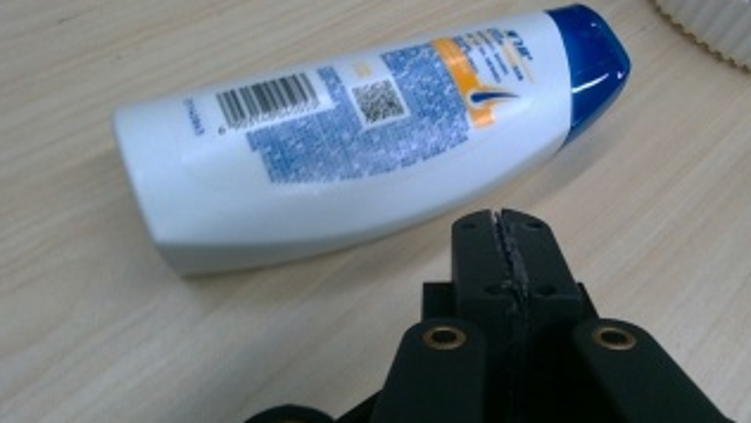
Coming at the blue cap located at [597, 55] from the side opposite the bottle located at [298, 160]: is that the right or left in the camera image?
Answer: Right
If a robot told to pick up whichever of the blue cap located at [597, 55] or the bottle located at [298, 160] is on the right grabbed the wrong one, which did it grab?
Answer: The bottle
